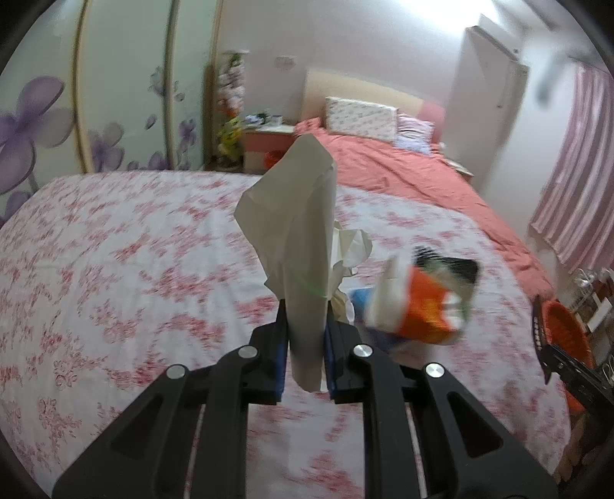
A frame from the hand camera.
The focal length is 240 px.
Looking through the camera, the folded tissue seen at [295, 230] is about 4 in away.
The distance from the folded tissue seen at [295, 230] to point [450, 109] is 112 in.
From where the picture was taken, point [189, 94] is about 52 in away.
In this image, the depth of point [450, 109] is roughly 74 in.
